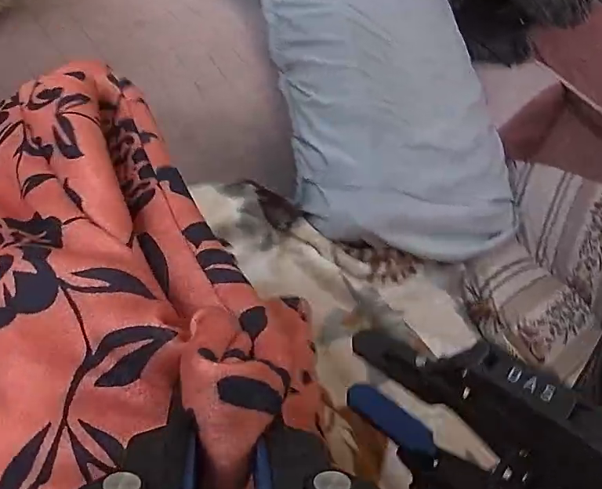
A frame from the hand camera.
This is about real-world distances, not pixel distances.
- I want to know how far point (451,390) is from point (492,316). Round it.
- approximately 17 inches
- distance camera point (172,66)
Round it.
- approximately 19 inches
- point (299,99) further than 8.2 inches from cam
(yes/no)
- yes
